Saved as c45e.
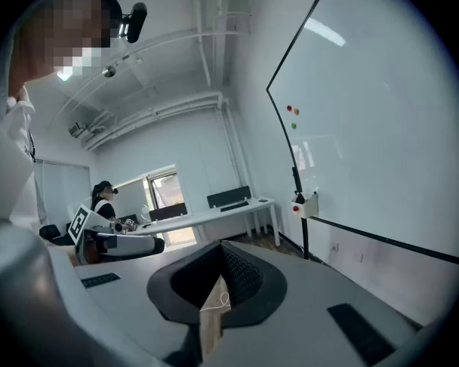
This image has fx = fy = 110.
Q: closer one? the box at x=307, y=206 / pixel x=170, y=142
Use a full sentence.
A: Between pixel x=170, y=142 and the box at x=307, y=206, the nearer to the camera turns out to be the box at x=307, y=206.
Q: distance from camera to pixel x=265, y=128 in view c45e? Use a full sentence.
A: From where the picture was taken, pixel x=265, y=128 in view c45e is about 1.51 metres away.
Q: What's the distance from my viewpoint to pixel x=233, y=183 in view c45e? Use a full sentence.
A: The range from the camera to pixel x=233, y=183 in view c45e is 2.22 metres.
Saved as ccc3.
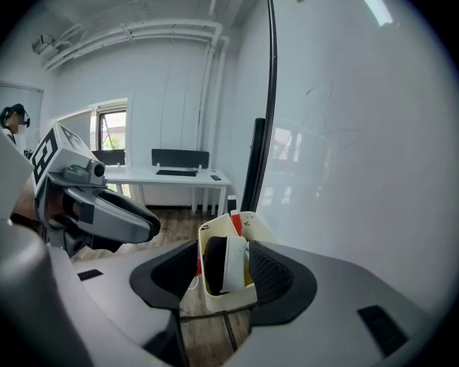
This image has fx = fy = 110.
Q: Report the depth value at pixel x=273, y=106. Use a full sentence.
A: From where the picture was taken, pixel x=273, y=106 is about 0.15 metres away.
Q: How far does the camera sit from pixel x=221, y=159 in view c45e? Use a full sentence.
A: Pixel x=221, y=159 in view c45e sits 2.22 metres from the camera.
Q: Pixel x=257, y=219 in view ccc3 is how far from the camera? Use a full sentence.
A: Pixel x=257, y=219 in view ccc3 is at a depth of 0.18 metres.
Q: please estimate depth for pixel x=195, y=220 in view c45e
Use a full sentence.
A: The camera sees pixel x=195, y=220 in view c45e at a depth of 1.58 metres.
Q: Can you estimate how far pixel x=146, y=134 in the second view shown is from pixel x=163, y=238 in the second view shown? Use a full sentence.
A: The straight-line distance between pixel x=163, y=238 in the second view shown and pixel x=146, y=134 in the second view shown is 1.45 metres.
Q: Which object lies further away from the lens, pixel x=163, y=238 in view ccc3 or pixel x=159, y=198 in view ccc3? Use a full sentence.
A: Comparing pixel x=159, y=198 in view ccc3 and pixel x=163, y=238 in view ccc3, the more distant object is pixel x=159, y=198 in view ccc3.
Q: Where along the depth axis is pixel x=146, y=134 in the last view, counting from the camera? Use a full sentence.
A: Pixel x=146, y=134 in the last view lies at roughly 1.33 metres from the camera.
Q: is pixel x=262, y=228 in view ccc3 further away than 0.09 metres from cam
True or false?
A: true
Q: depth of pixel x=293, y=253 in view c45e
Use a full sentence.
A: As far as I can tell, pixel x=293, y=253 in view c45e is 1.33 metres from the camera.
